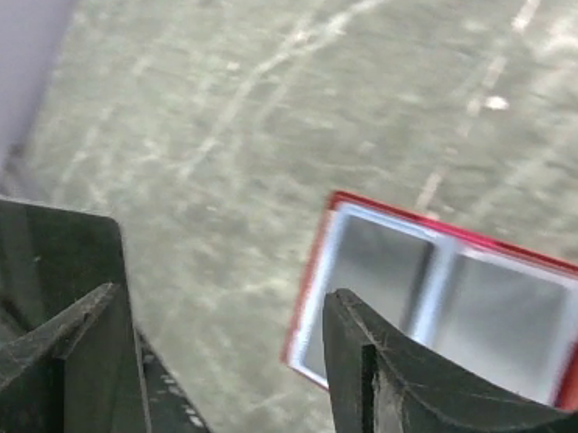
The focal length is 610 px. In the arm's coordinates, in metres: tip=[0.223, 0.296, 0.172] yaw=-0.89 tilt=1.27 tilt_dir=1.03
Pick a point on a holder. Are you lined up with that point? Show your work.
Holder: at (463, 310)
Going straight down, the gripper lands at: (520, 323)
Gap right in the image ≈ -0.026 m
Gap up in the image ≈ 0.007 m
Image right, in the arm's axes = (cos(yaw), sin(yaw)) = (cos(-0.89), sin(-0.89)) = (0.629, -0.777)
Image up, in the arm's axes = (-sin(yaw), cos(yaw)) = (0.777, 0.629)
Move = gap right × image right + gap up × image up = -0.026 × (0.629, -0.777) + 0.007 × (0.777, 0.629) = (-0.011, 0.025) m
New position = tip + move = (0.223, 0.296) + (-0.011, 0.025) = (0.212, 0.321) m
Length of the move = √((-0.011)² + 0.025²) = 0.027 m
Lined up (within 0.02 m)? 0.027 ≥ 0.02, so no
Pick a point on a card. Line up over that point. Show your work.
Card: at (58, 264)
Going straight down, the gripper lands at: (520, 323)
Gap right in the image ≈ -0.047 m
Gap up in the image ≈ 0.010 m
Image right, in the arm's axes = (cos(yaw), sin(yaw)) = (cos(-0.89), sin(-0.89)) = (0.629, -0.777)
Image up, in the arm's axes = (-sin(yaw), cos(yaw)) = (0.777, 0.629)
Move = gap right × image right + gap up × image up = -0.047 × (0.629, -0.777) + 0.010 × (0.777, 0.629) = (-0.022, 0.043) m
New position = tip + move = (0.223, 0.296) + (-0.022, 0.043) = (0.201, 0.339) m
Length of the move = √((-0.022)² + 0.043²) = 0.048 m
Lined up before the move (within 0.02 m)? 0.048 ≥ 0.02, so no
